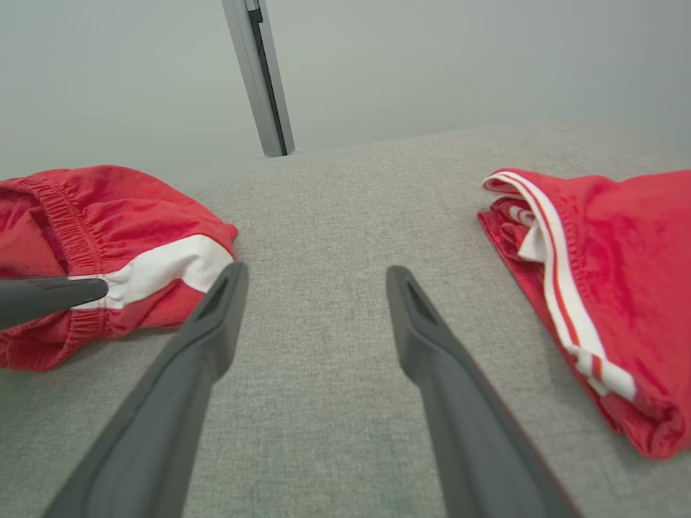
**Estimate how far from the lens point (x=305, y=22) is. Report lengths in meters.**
I'd estimate 0.555 meters.

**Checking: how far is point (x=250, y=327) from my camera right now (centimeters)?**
19.9 centimeters from the camera.

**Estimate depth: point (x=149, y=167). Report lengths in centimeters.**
Close to 68.7 centimeters.

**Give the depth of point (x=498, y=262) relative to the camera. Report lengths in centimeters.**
The camera is 22.3 centimeters from point (x=498, y=262).

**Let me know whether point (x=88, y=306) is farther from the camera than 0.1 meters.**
Yes

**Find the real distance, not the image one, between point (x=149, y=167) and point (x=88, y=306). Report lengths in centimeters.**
Straight line: 60.7 centimeters.

